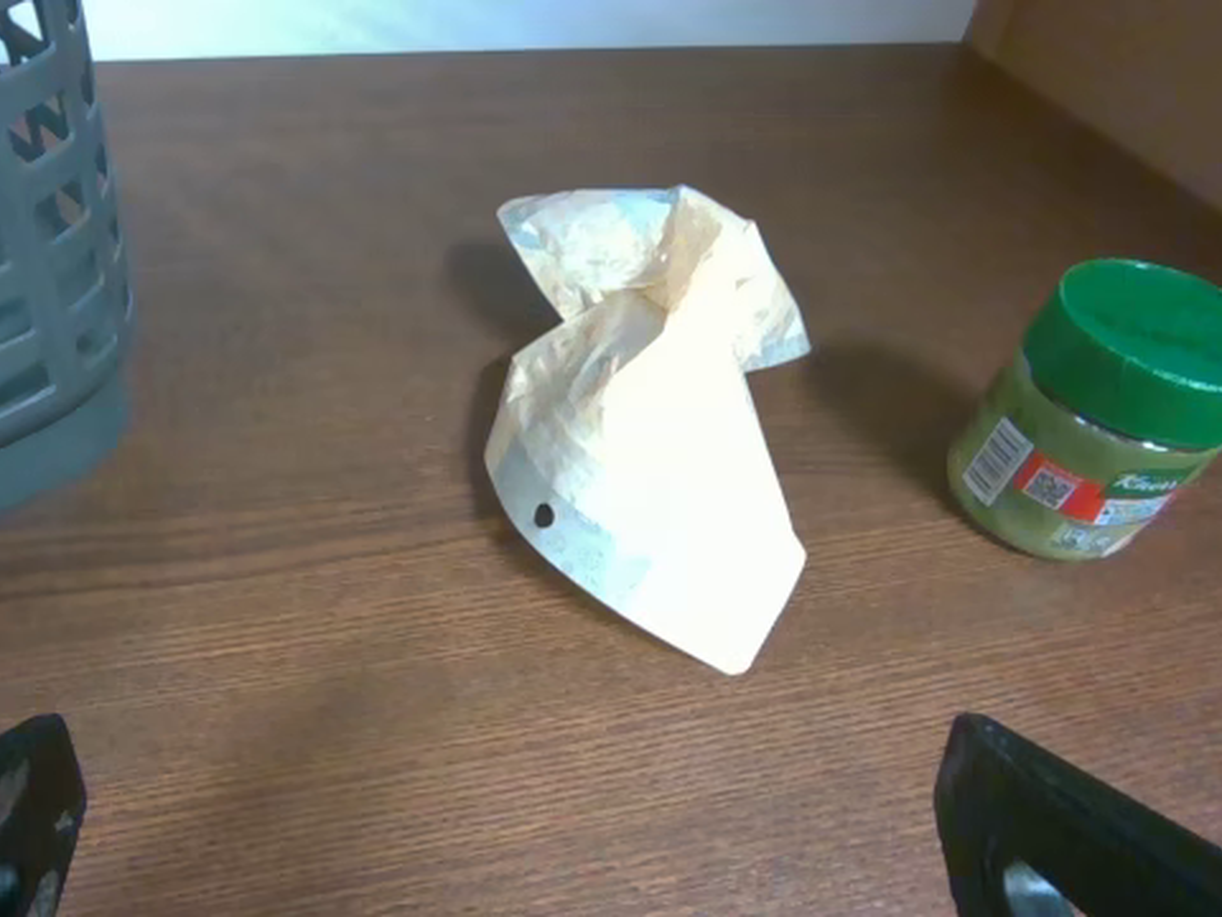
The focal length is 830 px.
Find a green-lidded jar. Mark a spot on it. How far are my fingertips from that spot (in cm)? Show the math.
Where the fingertips would meet: pixel (515, 759), depth ≈ 9.5 cm
Green-lidded jar: pixel (1149, 368), depth ≈ 23.6 cm
Forward = object depth - fingertip depth = 23.6 - 9.5 = 14.1 cm
Right of the fingertips ≈ 18.3 cm
Down from the fingertips ≈ -6.0 cm
Distance = sqrt(forward^2 + right^2 + down^2) = sqrt(14.1^2 + 18.3^2 + (-6.0)^2) = 23.9 cm
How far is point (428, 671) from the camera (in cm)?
24.7
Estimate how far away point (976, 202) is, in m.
0.478
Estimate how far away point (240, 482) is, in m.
0.291
